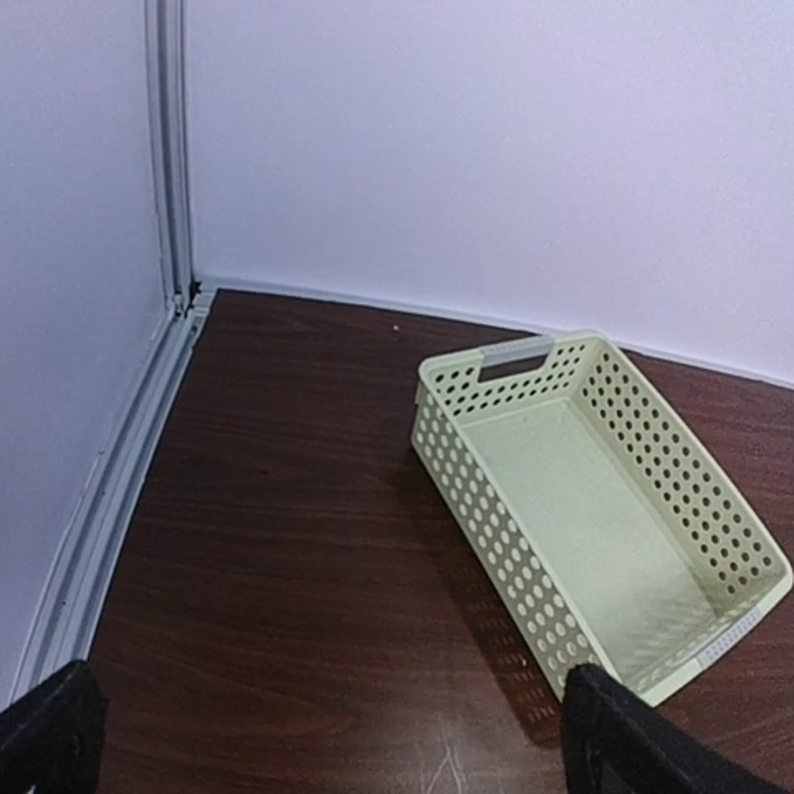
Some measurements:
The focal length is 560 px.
Input: Tell me the sideways offset of the basket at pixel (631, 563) relative to the end effector.
Output: The TCP must translate sideways to align with the basket, by 249 millimeters right.
Input: would 590 millimeters of forward travel leave the gripper short of the basket
Output: No.
